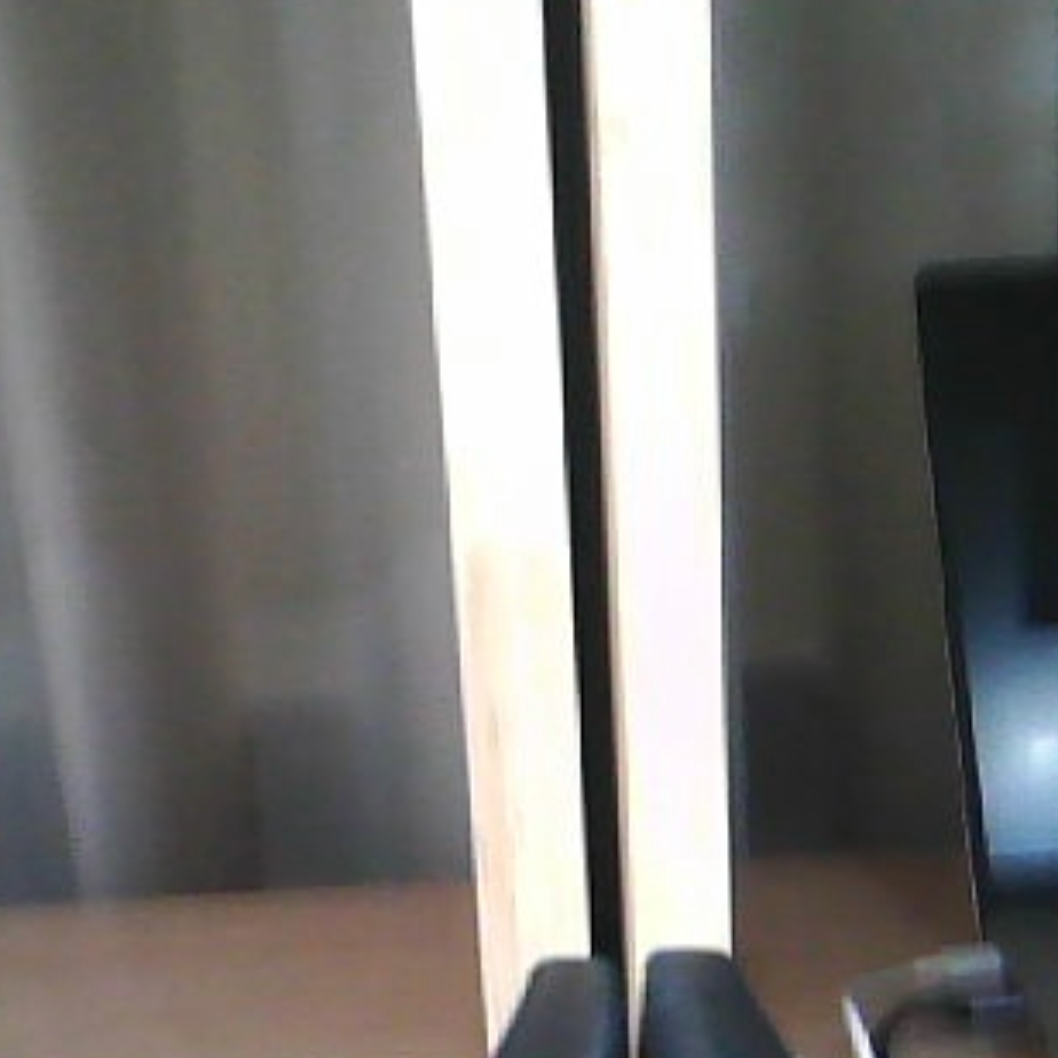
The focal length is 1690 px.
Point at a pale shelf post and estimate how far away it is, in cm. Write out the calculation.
Position in the image: (668, 413)
Edges: (603, 431), (720, 427)
Apparent size = sqrt((720 - 603)**2 + (431 - 427)**2) = 117 px
Actual size ~ 1.9 cm
Depth = focal length * actual size / apparent size = 1690 * 1.9 / 117 = 27.4 cm
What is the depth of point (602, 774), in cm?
28.2
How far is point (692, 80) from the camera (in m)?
0.25
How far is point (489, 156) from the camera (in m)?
0.26
